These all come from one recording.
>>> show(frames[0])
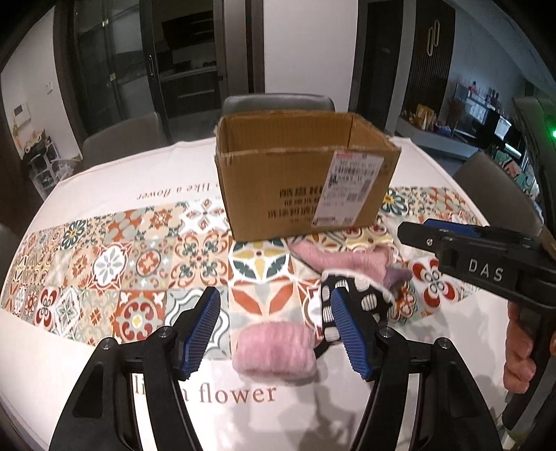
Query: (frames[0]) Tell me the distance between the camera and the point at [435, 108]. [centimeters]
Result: 178.9 centimetres.
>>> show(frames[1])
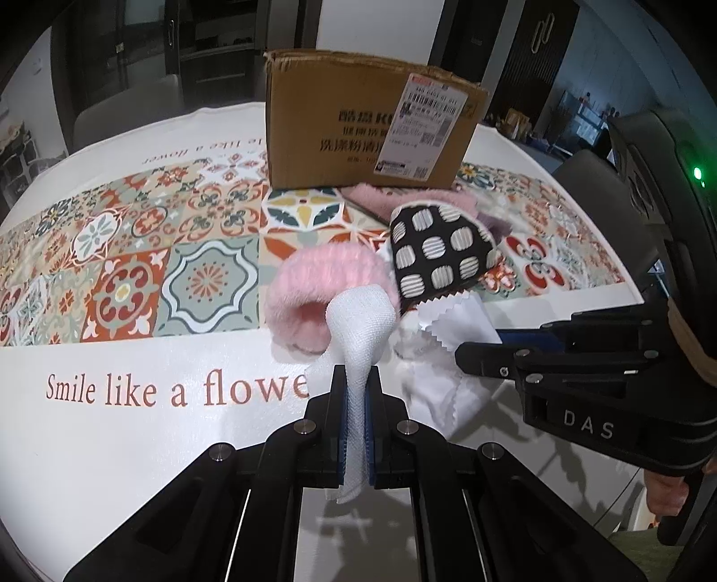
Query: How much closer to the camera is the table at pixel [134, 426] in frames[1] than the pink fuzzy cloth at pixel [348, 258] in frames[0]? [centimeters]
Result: 11.4 centimetres.
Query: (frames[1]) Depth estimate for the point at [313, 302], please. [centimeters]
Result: 15.1 centimetres.
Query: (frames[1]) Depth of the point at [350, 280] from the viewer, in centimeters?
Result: 14.4 centimetres.
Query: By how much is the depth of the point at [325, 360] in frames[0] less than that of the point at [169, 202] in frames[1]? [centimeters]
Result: 4.3 centimetres.
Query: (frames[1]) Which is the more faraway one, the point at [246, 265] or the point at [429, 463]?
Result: The point at [246, 265].
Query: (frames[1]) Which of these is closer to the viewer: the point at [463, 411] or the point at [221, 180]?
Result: The point at [463, 411].
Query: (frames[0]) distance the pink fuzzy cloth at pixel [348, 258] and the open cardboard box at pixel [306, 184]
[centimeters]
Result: 10.2 centimetres.
